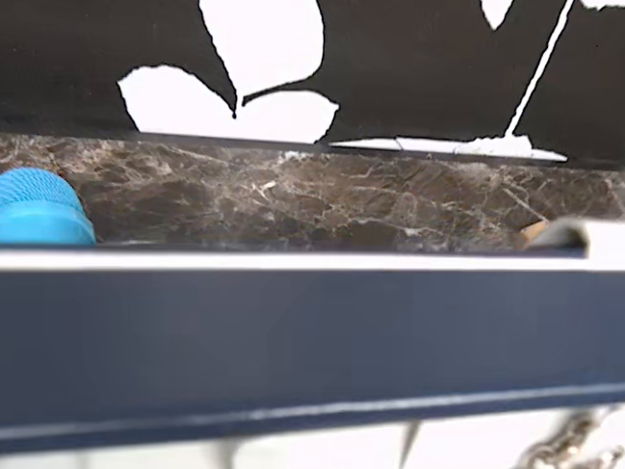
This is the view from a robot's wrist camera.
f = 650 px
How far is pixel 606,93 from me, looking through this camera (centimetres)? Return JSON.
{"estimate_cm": 47.2}
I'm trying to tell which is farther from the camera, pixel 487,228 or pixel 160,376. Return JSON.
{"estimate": "pixel 487,228"}
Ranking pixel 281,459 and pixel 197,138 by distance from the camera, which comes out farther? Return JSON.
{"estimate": "pixel 197,138"}
